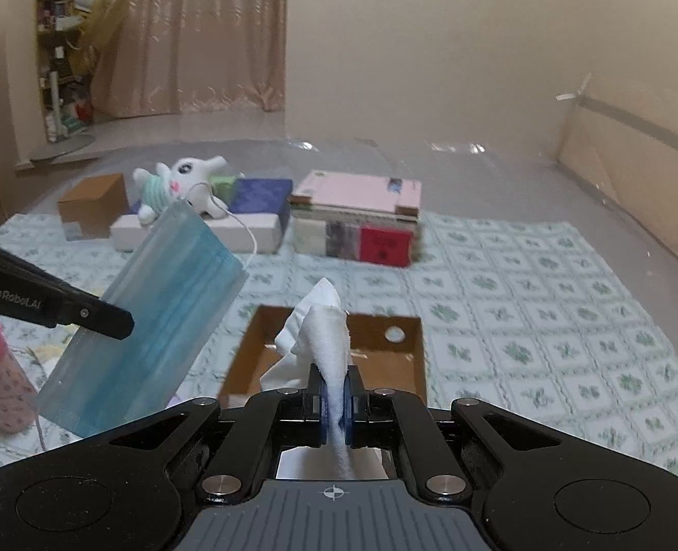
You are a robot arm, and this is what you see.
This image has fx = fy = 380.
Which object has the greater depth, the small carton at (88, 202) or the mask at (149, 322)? The small carton is further away.
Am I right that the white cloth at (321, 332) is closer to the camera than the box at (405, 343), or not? Yep.
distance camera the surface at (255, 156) Close to 1.194 m.
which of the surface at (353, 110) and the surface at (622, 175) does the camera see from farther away The more distant is the surface at (353, 110).
